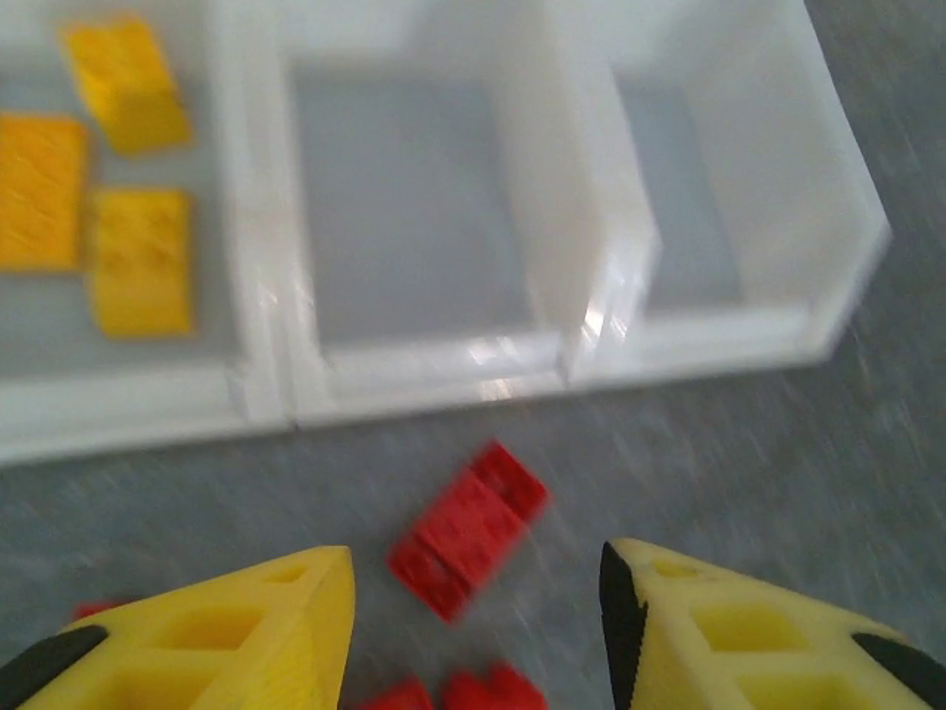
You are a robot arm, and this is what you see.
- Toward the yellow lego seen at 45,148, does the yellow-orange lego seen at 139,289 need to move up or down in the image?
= up
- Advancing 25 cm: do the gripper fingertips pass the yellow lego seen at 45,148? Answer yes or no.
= yes
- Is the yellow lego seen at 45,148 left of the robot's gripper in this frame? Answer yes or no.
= yes
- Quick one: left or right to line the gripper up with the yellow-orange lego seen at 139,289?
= left
